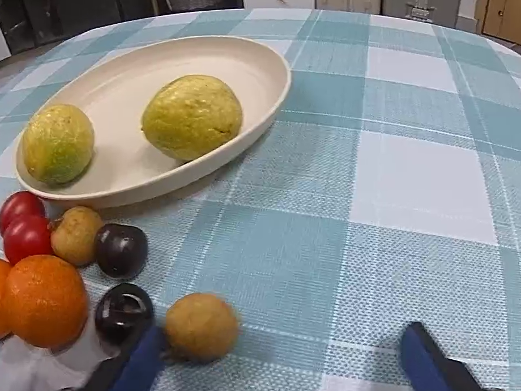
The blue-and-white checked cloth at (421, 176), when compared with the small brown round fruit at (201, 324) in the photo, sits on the right.
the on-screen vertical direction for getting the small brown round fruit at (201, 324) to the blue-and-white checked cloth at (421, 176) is up
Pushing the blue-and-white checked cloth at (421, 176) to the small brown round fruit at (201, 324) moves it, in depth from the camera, closer
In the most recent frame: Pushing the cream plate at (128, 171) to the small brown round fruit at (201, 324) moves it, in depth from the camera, closer
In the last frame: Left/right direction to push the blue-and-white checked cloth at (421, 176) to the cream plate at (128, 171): left.
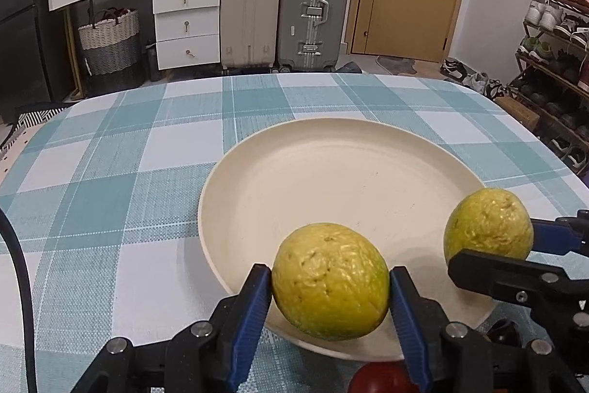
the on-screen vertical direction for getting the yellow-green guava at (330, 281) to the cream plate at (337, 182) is up
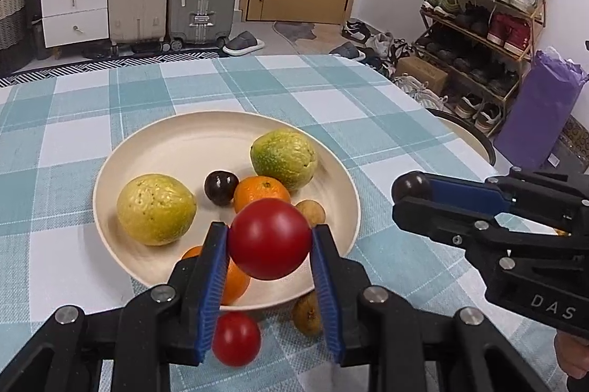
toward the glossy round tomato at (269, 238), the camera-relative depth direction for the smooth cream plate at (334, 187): closer
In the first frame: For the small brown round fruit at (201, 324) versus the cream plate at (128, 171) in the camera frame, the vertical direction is down.
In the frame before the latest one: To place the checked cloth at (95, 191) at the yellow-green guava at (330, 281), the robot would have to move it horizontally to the right in the image.
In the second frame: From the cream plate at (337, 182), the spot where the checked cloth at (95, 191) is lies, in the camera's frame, 223 mm left, 8 mm down and 41 mm back.
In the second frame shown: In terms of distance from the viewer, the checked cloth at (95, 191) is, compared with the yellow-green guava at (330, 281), farther.
